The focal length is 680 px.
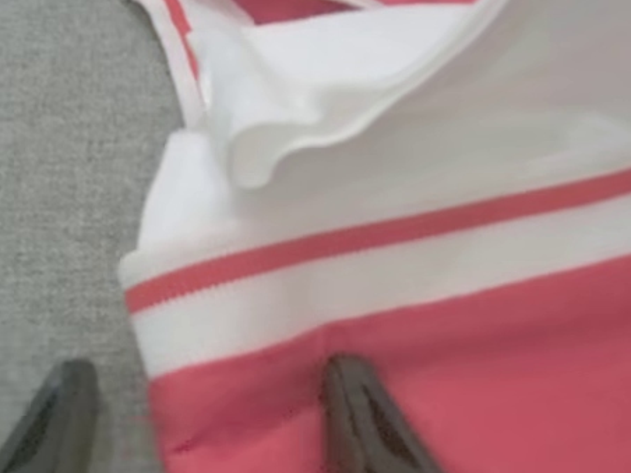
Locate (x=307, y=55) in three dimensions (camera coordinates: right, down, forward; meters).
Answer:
(-0.002, -0.032, 0.127)

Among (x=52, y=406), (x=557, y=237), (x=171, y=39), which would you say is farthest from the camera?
(x=171, y=39)

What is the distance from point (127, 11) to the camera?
164 mm

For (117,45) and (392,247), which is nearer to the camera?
(392,247)

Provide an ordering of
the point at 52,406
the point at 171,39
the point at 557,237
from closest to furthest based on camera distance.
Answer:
the point at 52,406
the point at 557,237
the point at 171,39

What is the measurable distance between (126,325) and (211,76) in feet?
0.162

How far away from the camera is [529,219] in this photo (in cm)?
10.9

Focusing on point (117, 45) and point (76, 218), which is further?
point (117, 45)

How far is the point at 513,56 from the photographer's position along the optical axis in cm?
11.0

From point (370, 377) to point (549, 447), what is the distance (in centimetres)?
2.5

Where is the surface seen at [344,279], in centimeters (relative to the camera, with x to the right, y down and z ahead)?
(0.4, 0.7, 10.3)

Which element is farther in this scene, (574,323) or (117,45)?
(117,45)

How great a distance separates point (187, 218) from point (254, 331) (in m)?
0.021

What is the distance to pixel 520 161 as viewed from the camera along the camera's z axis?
11.2 cm

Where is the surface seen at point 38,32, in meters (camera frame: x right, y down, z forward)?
(-0.063, -0.047, 0.155)

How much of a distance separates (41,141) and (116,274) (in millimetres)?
38

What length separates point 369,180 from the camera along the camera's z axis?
106 mm

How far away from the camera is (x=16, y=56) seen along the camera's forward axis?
0.148 m

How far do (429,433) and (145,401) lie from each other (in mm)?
40

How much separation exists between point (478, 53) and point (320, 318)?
45mm

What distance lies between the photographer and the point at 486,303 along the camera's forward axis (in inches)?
4.07

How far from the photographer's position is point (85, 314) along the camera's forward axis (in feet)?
0.332

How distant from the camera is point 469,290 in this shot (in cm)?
10.4
